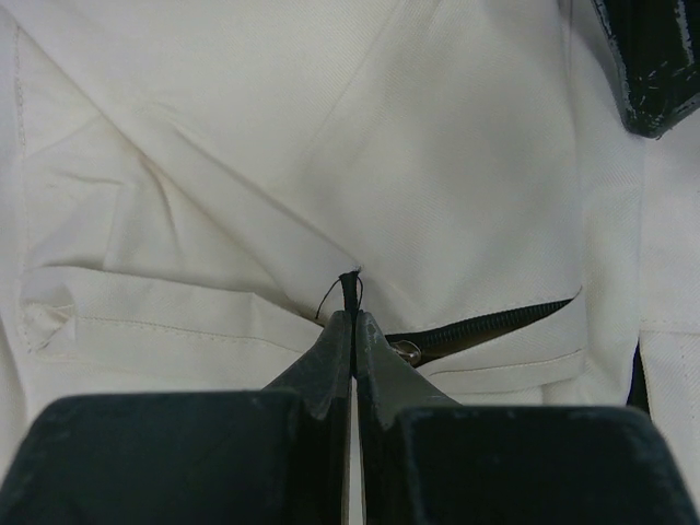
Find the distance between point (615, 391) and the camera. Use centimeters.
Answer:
16.4 centimeters
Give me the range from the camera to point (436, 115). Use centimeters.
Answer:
17.3 centimeters
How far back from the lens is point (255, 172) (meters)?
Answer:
0.180 meters
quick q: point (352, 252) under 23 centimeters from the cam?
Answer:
yes
